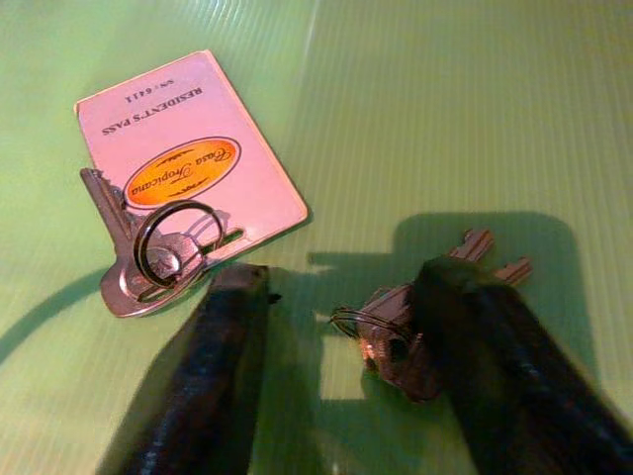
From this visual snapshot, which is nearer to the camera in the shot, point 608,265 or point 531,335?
point 531,335

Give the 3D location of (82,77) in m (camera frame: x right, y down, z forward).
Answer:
(-0.093, -0.063, 0.156)

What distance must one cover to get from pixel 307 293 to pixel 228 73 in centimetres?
9.3

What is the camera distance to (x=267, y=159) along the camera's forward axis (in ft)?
0.433

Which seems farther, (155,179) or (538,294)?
(155,179)

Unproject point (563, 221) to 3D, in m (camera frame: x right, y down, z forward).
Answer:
(0.073, -0.004, 0.117)

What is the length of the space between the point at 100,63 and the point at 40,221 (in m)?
0.070

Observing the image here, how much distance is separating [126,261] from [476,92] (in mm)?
128

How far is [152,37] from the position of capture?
163 millimetres

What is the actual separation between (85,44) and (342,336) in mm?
159

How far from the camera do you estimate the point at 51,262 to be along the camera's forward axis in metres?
0.124

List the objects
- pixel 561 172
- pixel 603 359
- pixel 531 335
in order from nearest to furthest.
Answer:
pixel 531 335 → pixel 603 359 → pixel 561 172

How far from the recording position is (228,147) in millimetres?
135

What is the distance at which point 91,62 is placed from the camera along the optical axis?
0.522 ft

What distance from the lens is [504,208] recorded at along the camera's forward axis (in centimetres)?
12.0

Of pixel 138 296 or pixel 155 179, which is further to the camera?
pixel 155 179

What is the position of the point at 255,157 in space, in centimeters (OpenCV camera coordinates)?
(-2.0, -2.6, 13.3)

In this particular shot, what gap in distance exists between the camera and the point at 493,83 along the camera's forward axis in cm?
14.1

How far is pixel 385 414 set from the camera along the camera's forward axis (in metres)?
0.099

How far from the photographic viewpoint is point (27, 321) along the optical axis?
4.58 inches

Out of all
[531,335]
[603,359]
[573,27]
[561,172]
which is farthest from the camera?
[573,27]

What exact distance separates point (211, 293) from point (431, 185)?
0.255ft

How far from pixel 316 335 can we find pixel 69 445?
6.9cm
